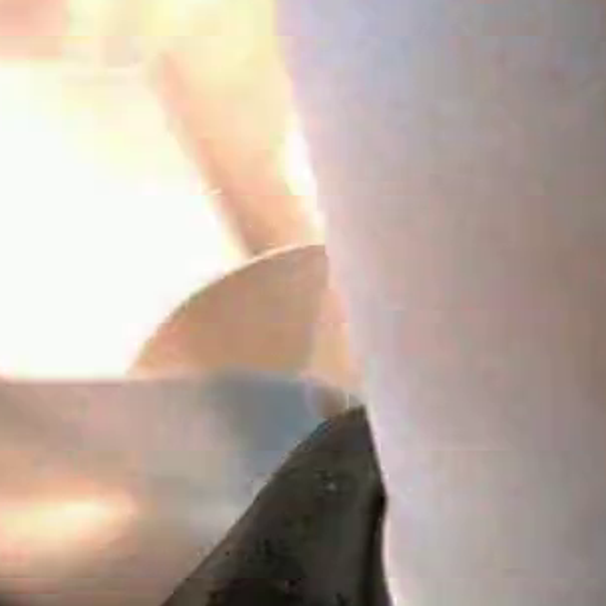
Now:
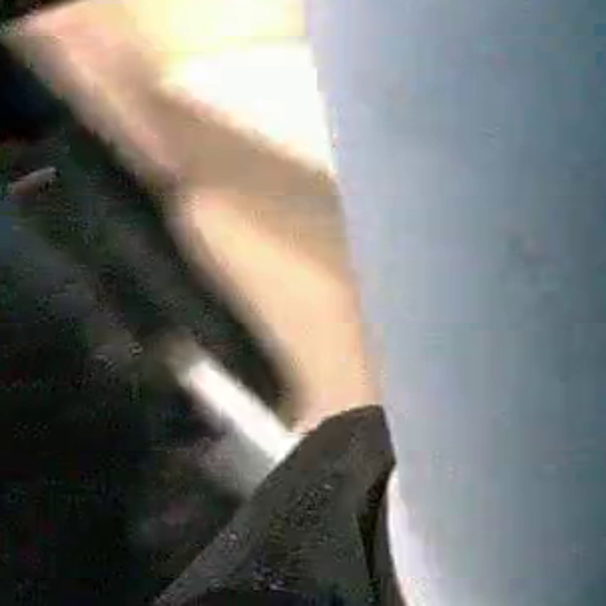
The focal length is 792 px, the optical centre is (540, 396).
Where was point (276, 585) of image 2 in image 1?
on the gripper
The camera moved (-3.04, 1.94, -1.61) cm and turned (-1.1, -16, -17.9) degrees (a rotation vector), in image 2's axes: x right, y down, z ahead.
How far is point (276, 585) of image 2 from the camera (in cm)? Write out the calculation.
Match in image 1: it moves with the camera, so can't triangulate
Estimated depth ≈ 7.0 cm
